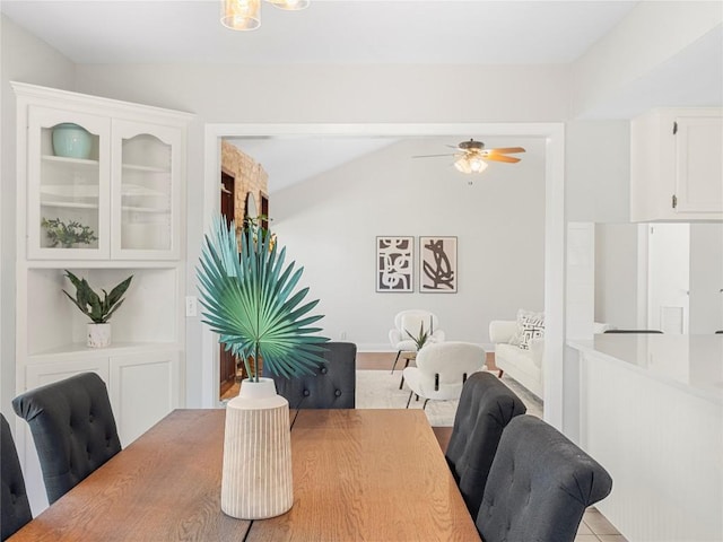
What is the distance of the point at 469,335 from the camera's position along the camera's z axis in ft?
28.8

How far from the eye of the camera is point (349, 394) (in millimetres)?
2533

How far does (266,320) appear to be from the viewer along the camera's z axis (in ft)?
4.23

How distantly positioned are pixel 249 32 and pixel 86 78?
3.85 ft

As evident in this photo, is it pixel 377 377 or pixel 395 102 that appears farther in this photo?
pixel 377 377

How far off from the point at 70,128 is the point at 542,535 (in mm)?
2865

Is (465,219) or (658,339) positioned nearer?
(658,339)

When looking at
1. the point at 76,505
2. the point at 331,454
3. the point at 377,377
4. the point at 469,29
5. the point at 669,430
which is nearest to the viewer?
the point at 76,505

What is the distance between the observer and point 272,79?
314cm

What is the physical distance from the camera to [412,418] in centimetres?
214

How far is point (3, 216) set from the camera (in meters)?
2.58

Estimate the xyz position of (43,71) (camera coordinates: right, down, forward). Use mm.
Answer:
(-1679, -1053, 2881)

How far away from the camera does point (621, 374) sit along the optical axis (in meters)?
2.51

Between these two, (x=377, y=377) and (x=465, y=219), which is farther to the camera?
(x=465, y=219)

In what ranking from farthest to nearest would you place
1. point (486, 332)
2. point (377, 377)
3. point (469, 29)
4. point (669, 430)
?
point (486, 332), point (377, 377), point (469, 29), point (669, 430)

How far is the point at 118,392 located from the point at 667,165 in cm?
313

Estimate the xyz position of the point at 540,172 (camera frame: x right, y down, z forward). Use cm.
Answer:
(292, -161, 890)

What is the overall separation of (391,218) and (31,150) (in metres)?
6.53

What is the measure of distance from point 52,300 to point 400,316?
4.97 meters

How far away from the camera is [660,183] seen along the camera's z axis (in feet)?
9.25

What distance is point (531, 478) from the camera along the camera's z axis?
1.18 m

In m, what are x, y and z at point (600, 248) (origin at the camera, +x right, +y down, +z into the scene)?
(1.44, -0.13, 3.28)

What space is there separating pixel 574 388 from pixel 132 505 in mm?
2494
